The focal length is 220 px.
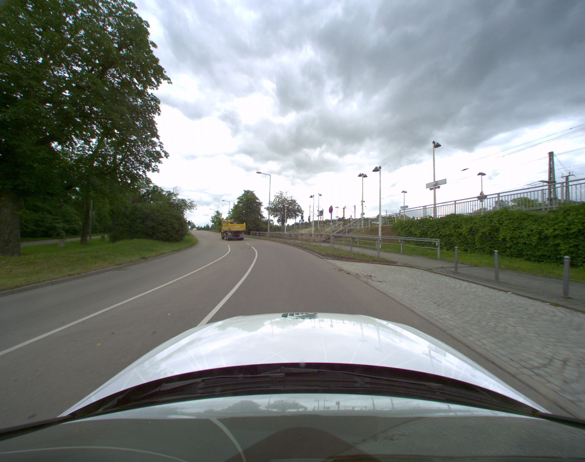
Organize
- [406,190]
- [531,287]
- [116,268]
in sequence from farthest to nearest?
[406,190], [116,268], [531,287]

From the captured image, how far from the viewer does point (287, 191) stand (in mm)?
42437

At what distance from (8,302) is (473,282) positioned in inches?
483

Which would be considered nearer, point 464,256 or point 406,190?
point 464,256

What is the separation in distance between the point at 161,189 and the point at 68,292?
29119 millimetres

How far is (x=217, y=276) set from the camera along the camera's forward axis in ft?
25.9

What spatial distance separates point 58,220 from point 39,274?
2678cm

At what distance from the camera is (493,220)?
38.8 ft

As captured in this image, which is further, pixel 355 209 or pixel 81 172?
pixel 355 209

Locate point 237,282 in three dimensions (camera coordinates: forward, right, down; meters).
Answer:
(6.65, -1.80, 1.59)

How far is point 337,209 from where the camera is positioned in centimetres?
6571

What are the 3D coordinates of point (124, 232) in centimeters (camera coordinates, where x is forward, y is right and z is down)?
(1821, -1432, 19)

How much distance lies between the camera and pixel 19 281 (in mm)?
6733

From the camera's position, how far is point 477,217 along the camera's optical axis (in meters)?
12.7

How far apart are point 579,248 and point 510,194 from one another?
147 inches

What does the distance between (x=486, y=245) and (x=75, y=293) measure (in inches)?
691

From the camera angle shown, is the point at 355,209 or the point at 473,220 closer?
the point at 473,220

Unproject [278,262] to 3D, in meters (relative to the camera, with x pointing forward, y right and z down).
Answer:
(11.02, -0.90, 1.61)

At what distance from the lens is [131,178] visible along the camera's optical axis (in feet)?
49.7

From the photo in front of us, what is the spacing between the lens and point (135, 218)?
1909 cm

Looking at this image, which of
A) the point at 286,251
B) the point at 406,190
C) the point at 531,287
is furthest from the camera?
the point at 406,190

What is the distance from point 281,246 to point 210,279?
1450 centimetres

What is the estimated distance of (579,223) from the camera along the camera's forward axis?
29.1 ft
